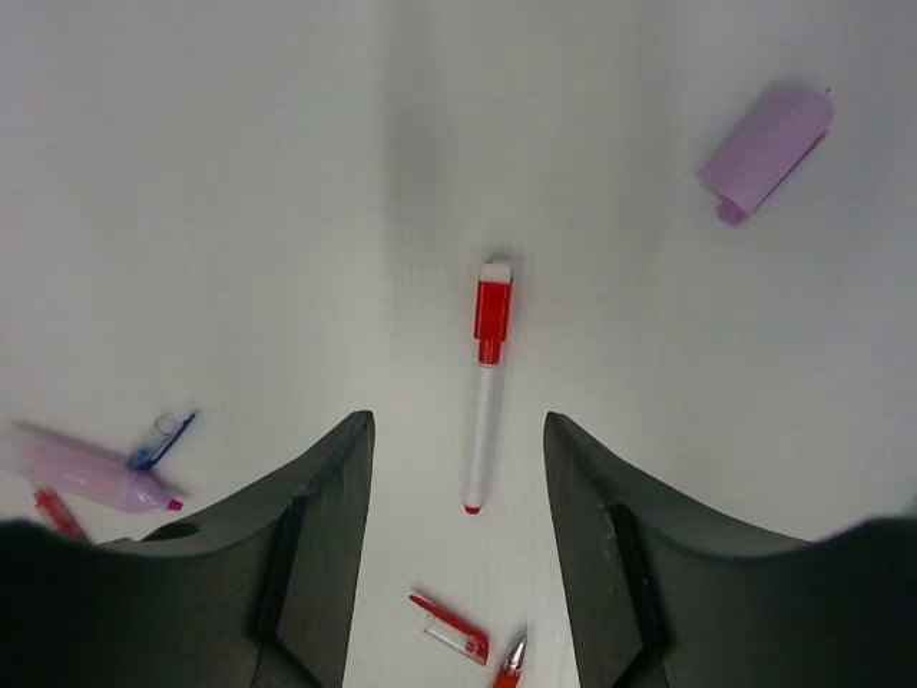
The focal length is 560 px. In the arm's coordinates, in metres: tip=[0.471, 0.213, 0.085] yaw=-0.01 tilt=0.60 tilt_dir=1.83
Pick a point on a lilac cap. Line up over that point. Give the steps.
Lilac cap: pixel (788, 122)
Going straight down, the gripper lands at: (496, 344)
Offset right in the image ~ 0.094 m
Offset up in the image ~ 0.078 m
Image right, in the arm's axes = (cos(yaw), sin(yaw)) = (cos(-0.01), sin(-0.01)) = (1.000, -0.010)
Image up, in the arm's axes = (-sin(yaw), cos(yaw)) = (0.010, 1.000)
Move = offset right * image right + offset up * image up = 0.094 * (1.000, -0.010) + 0.078 * (0.010, 1.000) = (0.095, 0.077) m
New position = tip + move = (0.471, 0.213) + (0.095, 0.077) = (0.566, 0.290) m
Length of the move = sqrt(0.095**2 + 0.077**2) = 0.122 m
Lined up to begin with (within 0.02 m)? 0.122 >= 0.02, so no
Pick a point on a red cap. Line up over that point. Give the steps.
Red cap: pixel (495, 285)
Going straight down, the gripper lands at: (496, 344)
Offset right in the image ~ 0.000 m
Offset up in the image ~ 0.023 m
Image right, in the arm's axes = (cos(yaw), sin(yaw)) = (cos(-0.01), sin(-0.01)) = (1.000, -0.010)
Image up, in the arm's axes = (-sin(yaw), cos(yaw)) = (0.010, 1.000)
Move = offset right * image right + offset up * image up = 0.000 * (1.000, -0.010) + 0.023 * (0.010, 1.000) = (0.000, 0.023) m
New position = tip + move = (0.471, 0.213) + (0.000, 0.023) = (0.471, 0.236) m
Length of the move = sqrt(0.000**2 + 0.023**2) = 0.023 m
Lined up to begin with (within 0.02 m)? 0.023 >= 0.02, so no
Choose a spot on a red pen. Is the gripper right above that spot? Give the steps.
Red pen: pixel (513, 667)
Going straight down, the gripper lands at: (496, 344)
Offset right in the image ~ 0.009 m
Offset up in the image ~ -0.169 m
Image right, in the arm's axes = (cos(yaw), sin(yaw)) = (cos(-0.01), sin(-0.01)) = (1.000, -0.010)
Image up, in the arm's axes = (-sin(yaw), cos(yaw)) = (0.010, 1.000)
Move = offset right * image right + offset up * image up = 0.009 * (1.000, -0.010) + (-0.169) * (0.010, 1.000) = (0.007, -0.169) m
New position = tip + move = (0.471, 0.213) + (0.007, -0.169) = (0.478, 0.044) m
Length of the move = sqrt(0.007**2 + (-0.169)**2) = 0.169 m
Lined up (within 0.02 m)? 0.169 >= 0.02, so no
